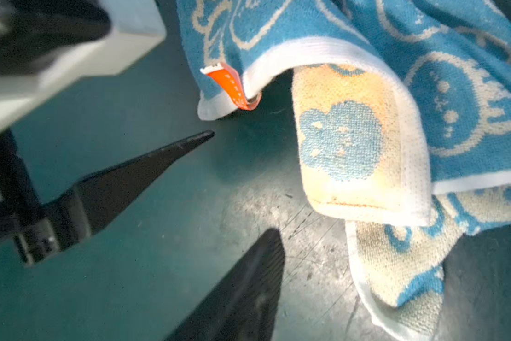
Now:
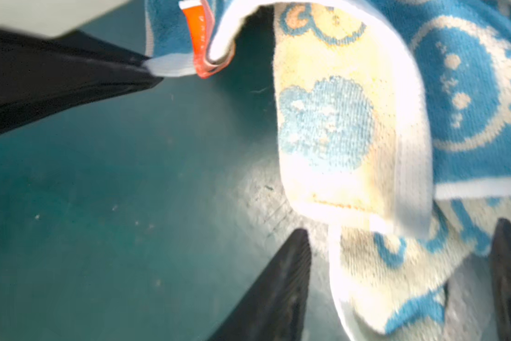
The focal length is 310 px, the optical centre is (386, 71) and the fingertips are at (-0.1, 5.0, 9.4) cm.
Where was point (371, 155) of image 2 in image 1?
[382, 163]
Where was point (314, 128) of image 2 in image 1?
[333, 144]
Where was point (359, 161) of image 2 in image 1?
[372, 169]
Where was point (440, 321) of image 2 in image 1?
[441, 292]
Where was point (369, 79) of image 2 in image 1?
[377, 102]
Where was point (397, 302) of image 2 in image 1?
[407, 278]
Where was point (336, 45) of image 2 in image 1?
[348, 76]
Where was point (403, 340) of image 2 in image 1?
[411, 310]
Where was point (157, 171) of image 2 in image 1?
[181, 189]
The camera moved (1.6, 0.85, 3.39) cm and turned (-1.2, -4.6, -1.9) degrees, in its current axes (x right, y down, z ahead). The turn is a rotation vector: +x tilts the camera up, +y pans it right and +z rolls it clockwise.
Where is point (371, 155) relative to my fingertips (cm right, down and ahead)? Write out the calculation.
Same point in image 1: (382, 163)
Lens distortion: small
Corrected for the turn = (382, 163) rotated by (1.2, 4.6, 1.9) degrees = (404, 156)
Shift in x = 404 - 371 = 33 px
Pixels from centre = 404 - 386 = 18 px
Depth = (focal length × move right - pixels from centre × move ahead) / shift = (310 × 1.6 - 18 × 3.39) / 33 = (496 - 61.02) / 33 = 434.98 / 33 = 13.2 cm
Right of the camera ≈ -0.6 cm
Down from the camera ≈ 3.3 cm
From the fingertips = (right, down, depth) - fingertips = (-0.6, 3.3, 13.2) - (-0.1, 5.0, 9.4) = (-0.5, -1.7, 3.8) cm
Between the fingers? no
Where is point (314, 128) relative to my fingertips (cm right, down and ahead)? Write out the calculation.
Same point in image 1: (333, 144)
Lens distortion: small
Corrected for the turn = (333, 144) rotated by (1.2, 4.6, 1.9) degrees = (356, 135)
Shift in x = 356 - 314 = 42 px
Pixels from centre = 356 - 386 = -30 px
Depth = (focal length × move right - pixels from centre × move ahead) / shift = (310 × 1.6 - (-30) × 3.39) / 42 = (496 - (-101.7)) / 42 = 597.7 / 42 = 14.2 cm
Right of the camera = (x - centre x) × depth / focal length = (314 - 386) × 14.2 / 310 = -3.3 cm
Down from the camera = (y - centre y) × depth / focal length = (128 - 71) × 14.2 / 310 = 2.6 cm
From the fingertips = (right, down, depth) - fingertips = (-3.3, 2.6, 14.2) - (-0.1, 5.0, 9.4) = (-3.2, -2.4, 4.8) cm
Between the fingers? no
